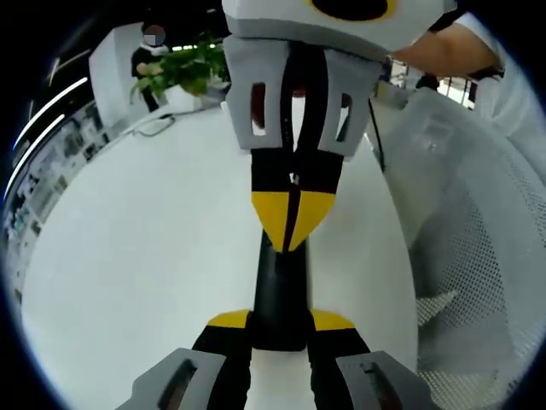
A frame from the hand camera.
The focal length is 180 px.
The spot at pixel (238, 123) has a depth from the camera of 7.4 cm.
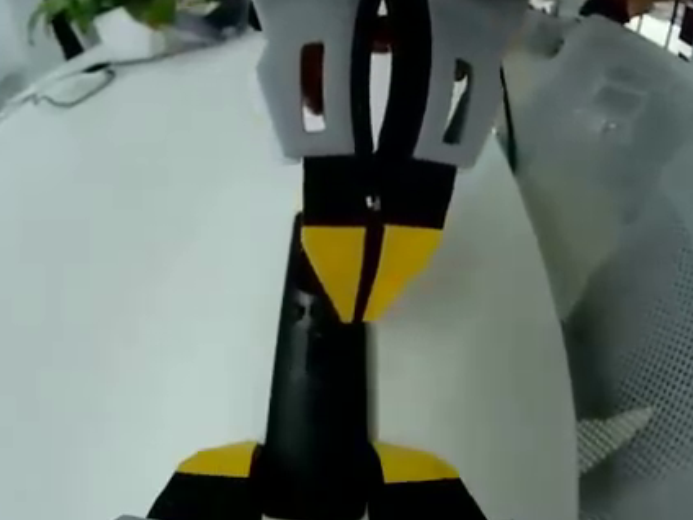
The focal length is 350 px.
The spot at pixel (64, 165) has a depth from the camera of 26.2 cm.
